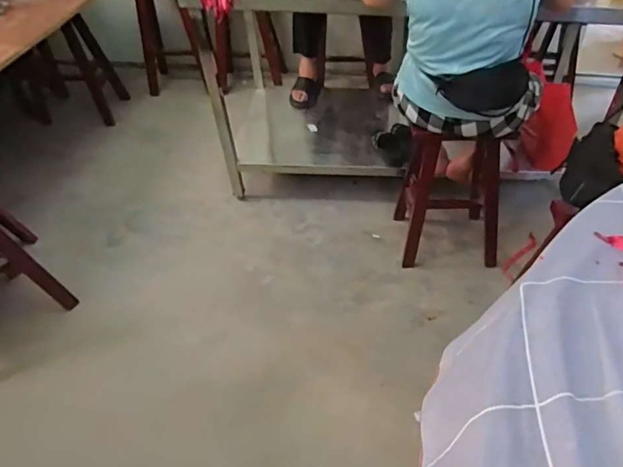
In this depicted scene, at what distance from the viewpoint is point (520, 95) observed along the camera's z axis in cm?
127.0

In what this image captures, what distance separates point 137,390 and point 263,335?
0.41 meters

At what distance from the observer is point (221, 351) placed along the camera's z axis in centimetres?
157.8

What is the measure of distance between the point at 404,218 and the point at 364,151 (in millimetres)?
840

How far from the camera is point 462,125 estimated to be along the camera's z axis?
4.425 ft

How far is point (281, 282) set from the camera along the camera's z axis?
1727 millimetres

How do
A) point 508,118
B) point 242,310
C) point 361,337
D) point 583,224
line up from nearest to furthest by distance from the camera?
point 583,224, point 508,118, point 361,337, point 242,310

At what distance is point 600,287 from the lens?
484 millimetres

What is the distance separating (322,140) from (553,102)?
120.4 centimetres

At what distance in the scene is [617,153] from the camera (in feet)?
3.00

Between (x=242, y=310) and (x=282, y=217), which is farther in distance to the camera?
(x=282, y=217)

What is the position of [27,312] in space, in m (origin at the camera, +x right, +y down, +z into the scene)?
(-0.953, 0.280, 1.740)

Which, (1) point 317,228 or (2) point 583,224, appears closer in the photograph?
(2) point 583,224

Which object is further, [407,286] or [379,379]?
[407,286]

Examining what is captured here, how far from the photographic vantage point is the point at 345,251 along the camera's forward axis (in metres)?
1.80

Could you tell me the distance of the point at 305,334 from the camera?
1.58 metres

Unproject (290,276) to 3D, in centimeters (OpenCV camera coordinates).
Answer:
(-6.7, 16.3, 174.4)

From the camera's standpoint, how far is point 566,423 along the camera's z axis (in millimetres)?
368

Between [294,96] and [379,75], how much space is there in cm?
44.4

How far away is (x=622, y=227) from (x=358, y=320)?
1082 mm

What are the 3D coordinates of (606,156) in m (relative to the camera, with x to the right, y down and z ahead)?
(0.637, -0.167, 0.930)

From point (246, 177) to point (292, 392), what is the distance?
99.2cm

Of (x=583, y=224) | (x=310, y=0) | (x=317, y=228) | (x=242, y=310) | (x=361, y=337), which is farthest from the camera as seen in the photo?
(x=310, y=0)
